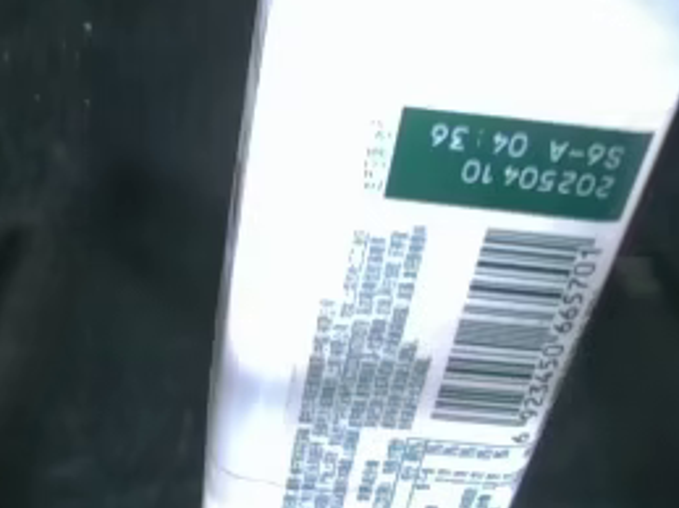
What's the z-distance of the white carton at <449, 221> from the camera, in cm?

8.6

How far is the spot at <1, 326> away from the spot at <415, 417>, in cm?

4.9

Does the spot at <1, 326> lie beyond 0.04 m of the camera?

yep

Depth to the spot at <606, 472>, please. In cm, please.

16.7

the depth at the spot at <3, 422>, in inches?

3.3

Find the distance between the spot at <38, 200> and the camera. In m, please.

0.128

